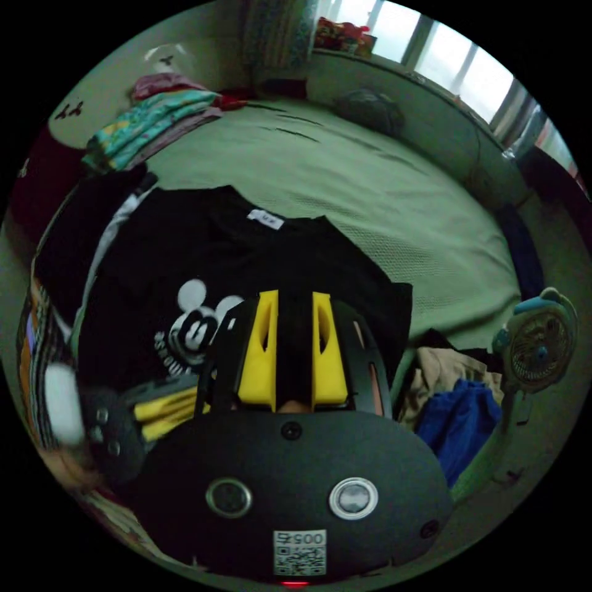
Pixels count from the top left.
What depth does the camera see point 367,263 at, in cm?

27.2 cm.

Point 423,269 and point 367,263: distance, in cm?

13.7 cm.

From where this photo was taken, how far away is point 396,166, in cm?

46.5 cm.

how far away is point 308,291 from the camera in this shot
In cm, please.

23.9 cm.

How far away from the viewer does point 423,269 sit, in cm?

29.0 cm.

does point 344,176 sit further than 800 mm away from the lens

No.

